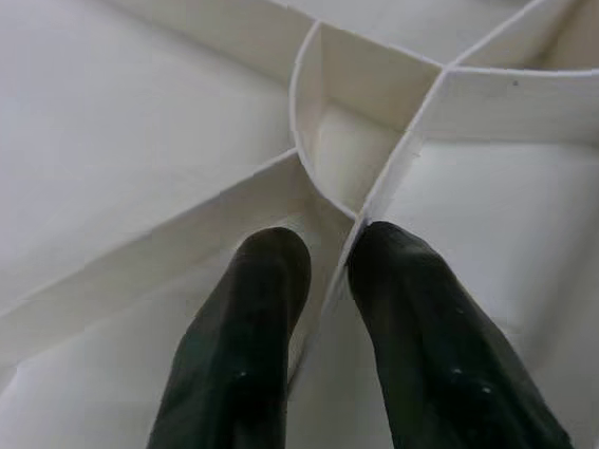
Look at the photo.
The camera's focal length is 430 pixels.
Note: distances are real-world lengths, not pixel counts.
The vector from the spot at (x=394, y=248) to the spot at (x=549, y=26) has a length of 3.2in.
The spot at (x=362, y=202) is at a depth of 4.6in.
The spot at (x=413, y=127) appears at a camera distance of 4.1in.
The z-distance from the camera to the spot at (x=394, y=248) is 3.2in.
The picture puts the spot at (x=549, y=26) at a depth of 4.5in.
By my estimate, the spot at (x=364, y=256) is 3.4in from the camera.
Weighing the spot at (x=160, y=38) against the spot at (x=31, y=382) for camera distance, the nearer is the spot at (x=31, y=382).
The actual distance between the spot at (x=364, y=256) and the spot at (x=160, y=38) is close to 4.7in.
